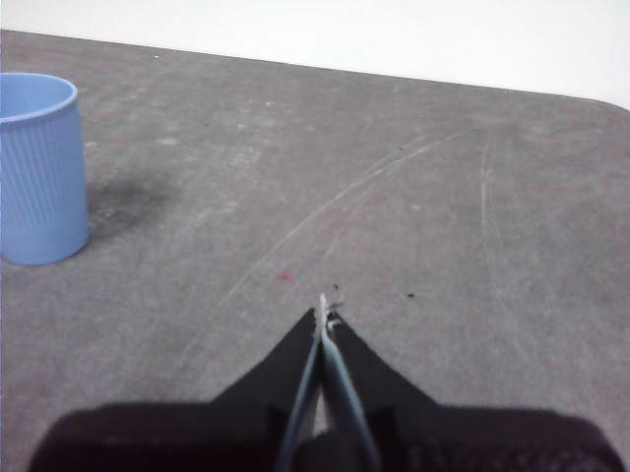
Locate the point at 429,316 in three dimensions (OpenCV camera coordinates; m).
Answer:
(0.070, 0.054, 0.291)

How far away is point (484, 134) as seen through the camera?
0.553 meters

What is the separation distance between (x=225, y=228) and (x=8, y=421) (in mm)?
183

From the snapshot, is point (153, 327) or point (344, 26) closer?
point (153, 327)

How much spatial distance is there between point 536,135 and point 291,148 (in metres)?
0.320

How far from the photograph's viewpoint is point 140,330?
0.858ft

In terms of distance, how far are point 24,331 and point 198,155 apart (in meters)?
0.235

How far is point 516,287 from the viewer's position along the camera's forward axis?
0.322 metres

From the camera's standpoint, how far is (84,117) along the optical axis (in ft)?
1.593

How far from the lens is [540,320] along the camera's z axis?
297 millimetres

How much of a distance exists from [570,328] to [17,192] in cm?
35.4

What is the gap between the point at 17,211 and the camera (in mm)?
269

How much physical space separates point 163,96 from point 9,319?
369 mm

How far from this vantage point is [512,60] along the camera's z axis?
0.686 metres

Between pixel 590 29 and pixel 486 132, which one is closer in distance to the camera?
pixel 486 132

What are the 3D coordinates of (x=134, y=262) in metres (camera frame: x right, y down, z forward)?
(-0.130, 0.019, 0.308)

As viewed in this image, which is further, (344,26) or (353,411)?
(344,26)

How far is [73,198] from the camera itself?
289 millimetres

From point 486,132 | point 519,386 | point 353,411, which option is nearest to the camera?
point 353,411

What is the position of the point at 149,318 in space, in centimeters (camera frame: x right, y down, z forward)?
(-10.5, 5.1, 27.0)

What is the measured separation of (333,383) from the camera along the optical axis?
95 millimetres

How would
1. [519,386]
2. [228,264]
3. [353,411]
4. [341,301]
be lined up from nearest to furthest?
[353,411]
[519,386]
[341,301]
[228,264]

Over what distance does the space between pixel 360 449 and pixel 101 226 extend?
32.4cm
